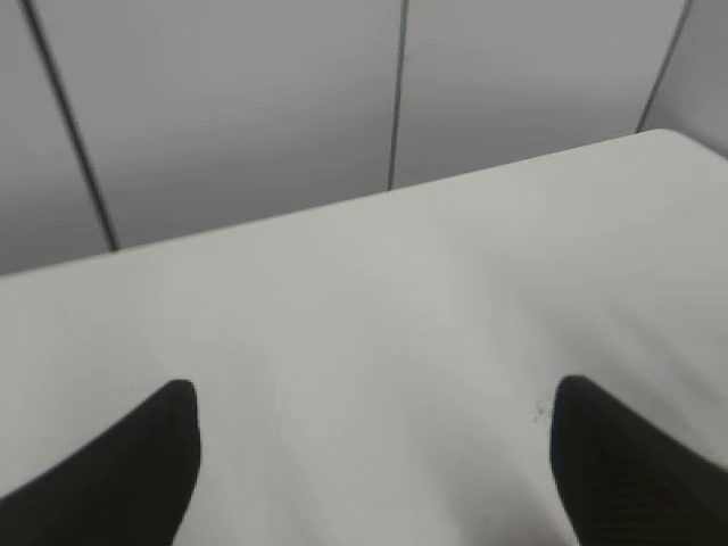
Give me the depth of the grey panelled wall at 229,102. Use millimeters. Format: JSON
=> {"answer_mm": 551}
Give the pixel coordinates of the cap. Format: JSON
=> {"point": null}
